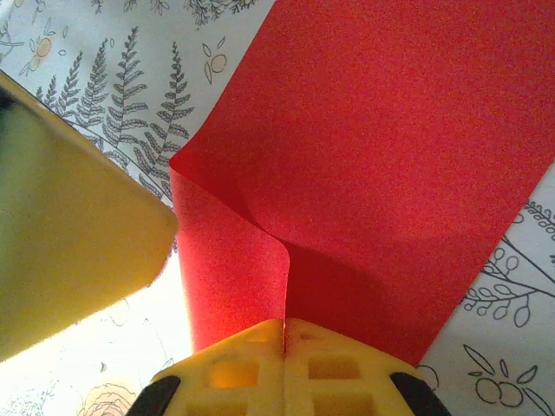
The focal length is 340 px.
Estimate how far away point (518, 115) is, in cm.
8.1
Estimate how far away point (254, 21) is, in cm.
12.2
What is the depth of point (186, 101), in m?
0.130
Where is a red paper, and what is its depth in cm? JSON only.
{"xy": [376, 133], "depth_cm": 9.5}
